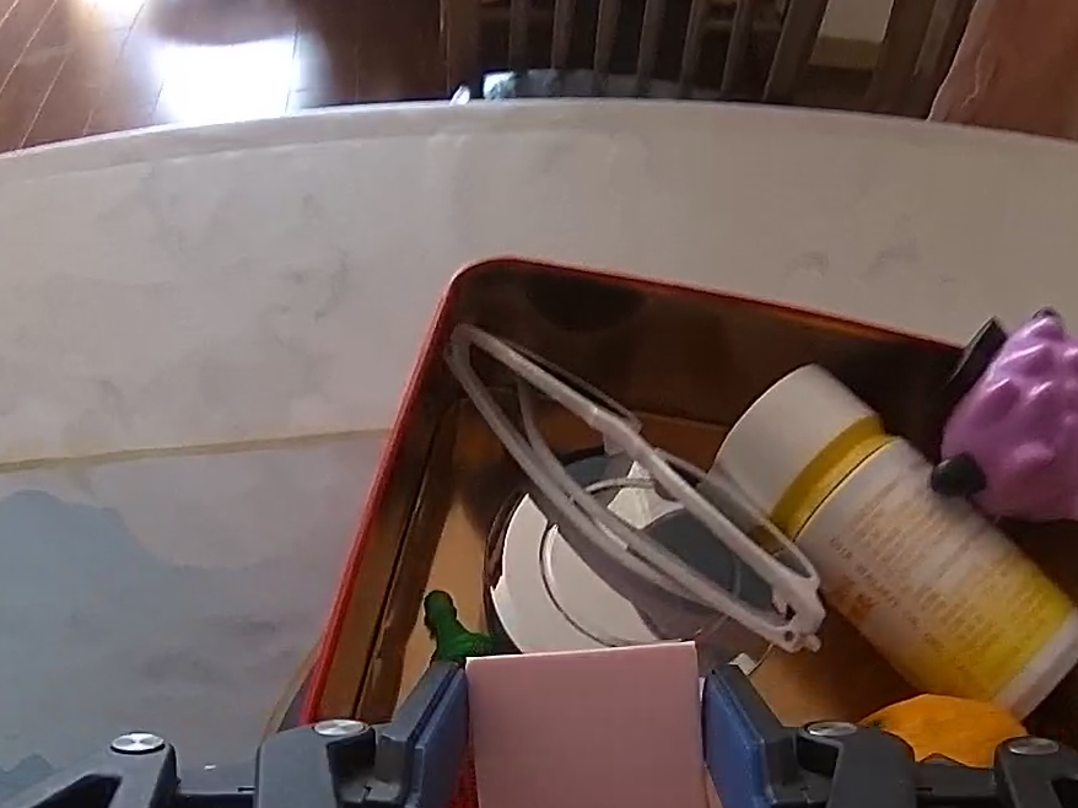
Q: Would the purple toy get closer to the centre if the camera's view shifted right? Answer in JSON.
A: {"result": "yes"}
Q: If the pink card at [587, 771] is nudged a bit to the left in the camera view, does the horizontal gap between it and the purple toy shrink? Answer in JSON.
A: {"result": "no"}
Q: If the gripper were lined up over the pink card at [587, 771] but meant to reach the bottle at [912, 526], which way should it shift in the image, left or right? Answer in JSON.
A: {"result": "right"}
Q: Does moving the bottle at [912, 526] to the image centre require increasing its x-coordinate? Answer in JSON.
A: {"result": "no"}
